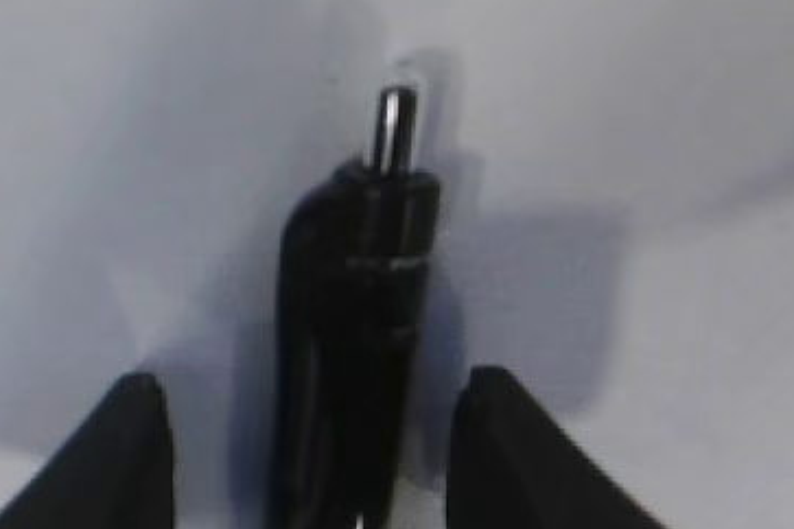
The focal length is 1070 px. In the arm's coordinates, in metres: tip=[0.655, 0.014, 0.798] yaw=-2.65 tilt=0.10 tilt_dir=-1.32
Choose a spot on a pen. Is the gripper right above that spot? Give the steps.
Pen: at (351, 328)
Spot straight below the gripper: (304, 401)
Gap right in the image ≈ 0.005 m
Gap up in the image ≈ 0.013 m
Image right, in the arm's axes = (cos(yaw), sin(yaw)) = (cos(-2.65), sin(-2.65)) = (-0.882, -0.472)
Image up, in the arm's axes = (-sin(yaw), cos(yaw)) = (0.472, -0.882)
Move = gap right * image right + gap up * image up = 0.005 * (-0.882, -0.472) + 0.013 * (0.472, -0.882) = (0.002, -0.014) m
Goal = tip + move = (0.655, 0.014) + (0.002, -0.014) = (0.657, 0.000) m
Distance to move = sqrt(0.002^2 + (-0.014)^2) = 0.014 m
Lined up (within 0.02 m)? 0.014 < 0.02, so yes
